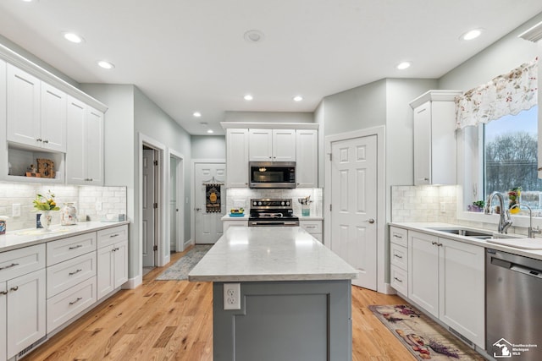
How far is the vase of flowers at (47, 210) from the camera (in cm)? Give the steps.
Endpoints: (47, 191), (47, 229)
Real size ≈ 35.9 cm
Size in pixels = 229 - 191 = 38 px
Focal length ≈ 250 px
Distance = focal length · real size / size in pixels = 250 · 35.9 / 38 = 236.2 cm
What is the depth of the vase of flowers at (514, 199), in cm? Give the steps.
Endpoints: (514, 187), (513, 214)
Real size ≈ 22.6 cm
Size in pixels = √((514 - 513)² + (214 - 187)²) = 27 px
Distance = focal length · real size / size in pixels = 250 · 22.6 / 27 = 209.3 cm
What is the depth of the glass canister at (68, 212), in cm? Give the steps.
Endpoints: (68, 202), (68, 225)
Real size ≈ 25.5 cm
Size in pixels = 225 - 202 = 23 px
Distance = focal length · real size / size in pixels = 250 · 25.5 / 23 = 277.2 cm
